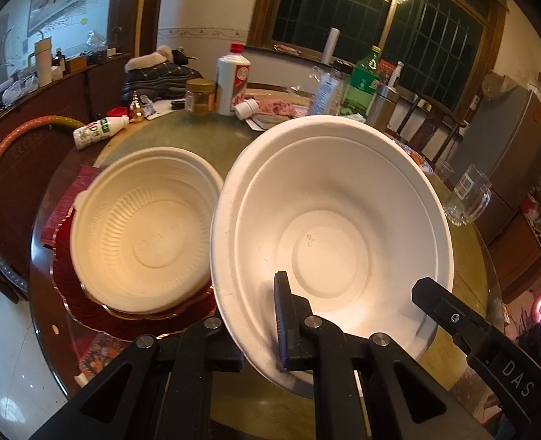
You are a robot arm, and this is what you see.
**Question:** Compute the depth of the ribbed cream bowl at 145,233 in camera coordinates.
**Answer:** Roughly 7.4 inches.

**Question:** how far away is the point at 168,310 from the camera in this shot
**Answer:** Around 5.6 inches.

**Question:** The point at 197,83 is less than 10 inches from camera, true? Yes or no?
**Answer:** no

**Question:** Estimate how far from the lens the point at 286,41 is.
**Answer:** It's roughly 52.2 inches from the lens.

